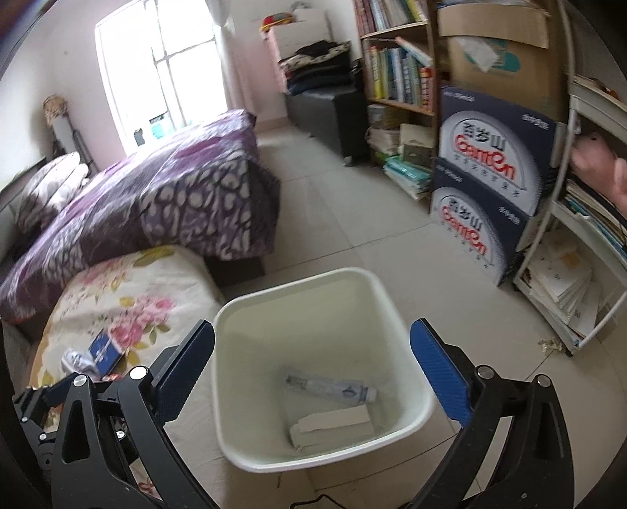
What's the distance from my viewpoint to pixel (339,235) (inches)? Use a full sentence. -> Measured from the camera, pixel (339,235) is 31.5 in away.
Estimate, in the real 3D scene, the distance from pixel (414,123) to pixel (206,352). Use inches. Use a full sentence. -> Pixel (414,123) and pixel (206,352) are 45.6 in apart.
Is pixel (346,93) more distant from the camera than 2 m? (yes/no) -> No.
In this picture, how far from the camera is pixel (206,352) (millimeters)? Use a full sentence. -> The camera is separated from pixel (206,352) by 95 mm.
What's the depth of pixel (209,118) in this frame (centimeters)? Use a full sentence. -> The depth of pixel (209,118) is 142.8 cm.
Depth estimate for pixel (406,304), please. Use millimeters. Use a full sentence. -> From where the picture was taken, pixel (406,304) is about 569 mm away.
